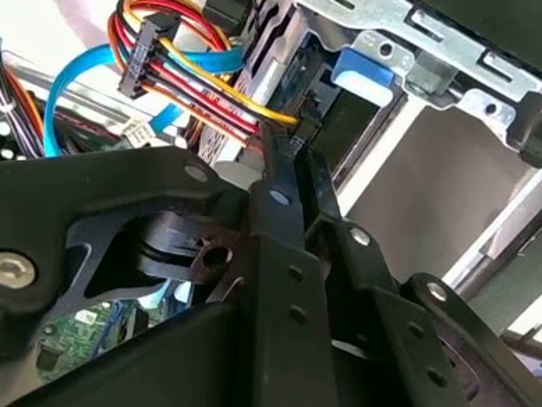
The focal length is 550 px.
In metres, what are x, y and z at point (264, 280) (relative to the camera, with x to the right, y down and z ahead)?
(-0.001, 0.012, 0.088)

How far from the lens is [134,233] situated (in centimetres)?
10.8

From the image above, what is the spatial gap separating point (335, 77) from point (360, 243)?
48mm

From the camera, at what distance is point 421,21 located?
0.432 feet

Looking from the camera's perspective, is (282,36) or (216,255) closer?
(216,255)

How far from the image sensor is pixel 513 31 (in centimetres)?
13.0

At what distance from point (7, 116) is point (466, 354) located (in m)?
0.212

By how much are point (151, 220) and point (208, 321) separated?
30 millimetres

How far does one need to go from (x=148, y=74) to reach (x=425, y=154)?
150mm

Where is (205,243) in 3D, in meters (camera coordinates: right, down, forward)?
(-0.014, 0.008, 0.115)

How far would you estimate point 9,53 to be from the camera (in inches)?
11.47

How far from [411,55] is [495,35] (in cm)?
2.2

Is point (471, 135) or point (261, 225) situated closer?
point (261, 225)

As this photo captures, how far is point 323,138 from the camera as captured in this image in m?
0.165

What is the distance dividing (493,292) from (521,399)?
78mm

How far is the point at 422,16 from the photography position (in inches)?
5.15

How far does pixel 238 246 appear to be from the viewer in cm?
10.7

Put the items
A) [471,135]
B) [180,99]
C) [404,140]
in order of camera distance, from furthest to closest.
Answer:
[404,140]
[471,135]
[180,99]

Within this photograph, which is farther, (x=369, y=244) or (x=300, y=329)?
(x=369, y=244)

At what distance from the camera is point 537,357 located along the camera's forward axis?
433 millimetres

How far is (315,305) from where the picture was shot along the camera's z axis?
8.9cm

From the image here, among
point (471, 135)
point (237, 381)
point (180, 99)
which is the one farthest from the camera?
point (471, 135)

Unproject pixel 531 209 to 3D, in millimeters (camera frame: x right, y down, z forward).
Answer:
(75, 2, 163)
